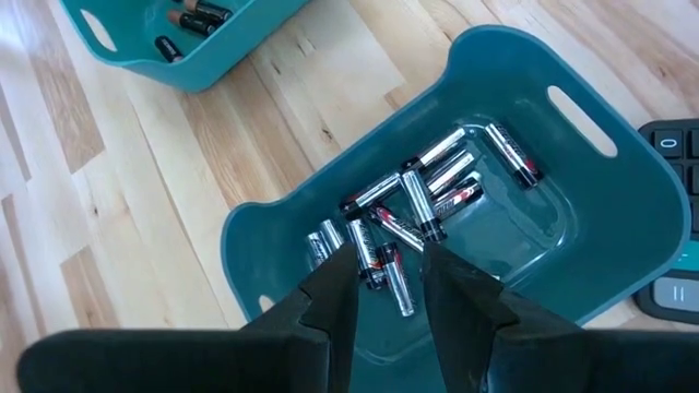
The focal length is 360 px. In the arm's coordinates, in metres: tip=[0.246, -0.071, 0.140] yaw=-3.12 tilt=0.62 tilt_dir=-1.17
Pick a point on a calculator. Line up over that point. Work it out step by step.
Calculator: pixel (668, 299)
Where the gripper would land: (425, 271)
Error right in the image ≈ 0.134 m
Error up in the image ≈ -0.017 m
Image right, in the arm's axes = (cos(yaw), sin(yaw)) = (cos(-3.12), sin(-3.12)) = (-1.000, -0.022)
Image up, in the arm's axes = (-sin(yaw), cos(yaw)) = (0.022, -1.000)
Move = error right × image right + error up × image up = 0.134 × (-1.000, -0.022) + (-0.017) × (0.022, -1.000) = (-0.134, 0.014) m
Goal = tip + move = (0.246, -0.071) + (-0.134, 0.014) = (0.112, -0.057) m
Length of the move = √((-0.134)² + 0.014²) = 0.135 m
Lined up before the move (within 0.02 m)? 0.135 ≥ 0.02, so no
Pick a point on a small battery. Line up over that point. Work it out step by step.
Small battery: pixel (389, 254)
Where the gripper would land: (425, 271)
Error right in the image ≈ -0.023 m
Error up in the image ≈ 0.010 m
Image right, in the arm's axes = (cos(yaw), sin(yaw)) = (cos(-3.12), sin(-3.12)) = (-1.000, -0.022)
Image up, in the arm's axes = (-sin(yaw), cos(yaw)) = (0.022, -1.000)
Move = error right × image right + error up × image up = -0.023 × (-1.000, -0.022) + 0.010 × (0.022, -1.000) = (0.023, -0.009) m
Goal = tip + move = (0.246, -0.071) + (0.023, -0.009) = (0.269, -0.080) m
Length of the move = √(0.023² + (-0.009)²) = 0.025 m
Lined up before the move (within 0.02 m)? 0.025 ≥ 0.02, so no
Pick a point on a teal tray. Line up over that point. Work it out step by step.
Teal tray: pixel (566, 236)
Where the gripper would land: (425, 271)
Error right in the image ≈ 0.088 m
Error up in the image ≈ 0.020 m
Image right, in the arm's axes = (cos(yaw), sin(yaw)) = (cos(-3.12), sin(-3.12)) = (-1.000, -0.022)
Image up, in the arm's axes = (-sin(yaw), cos(yaw)) = (0.022, -1.000)
Move = error right × image right + error up × image up = 0.088 × (-1.000, -0.022) + 0.020 × (0.022, -1.000) = (-0.088, -0.022) m
Goal = tip + move = (0.246, -0.071) + (-0.088, -0.022) = (0.158, -0.093) m
Length of the move = √((-0.088)² + (-0.022)²) = 0.091 m
Lined up before the move (within 0.02 m)? 0.091 ≥ 0.02, so no
